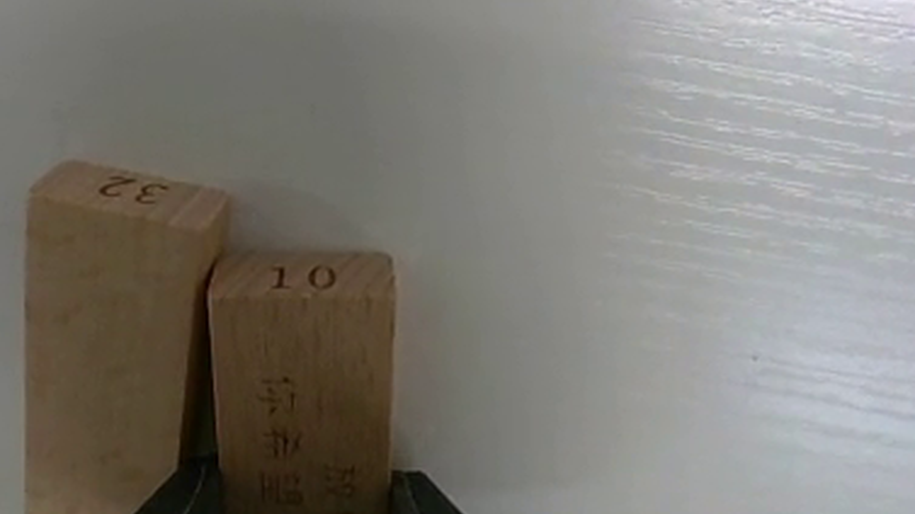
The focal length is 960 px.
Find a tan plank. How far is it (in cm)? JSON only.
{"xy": [297, 318], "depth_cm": 12.5}
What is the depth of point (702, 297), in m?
0.128
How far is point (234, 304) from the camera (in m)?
0.125
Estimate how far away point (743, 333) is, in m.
0.129
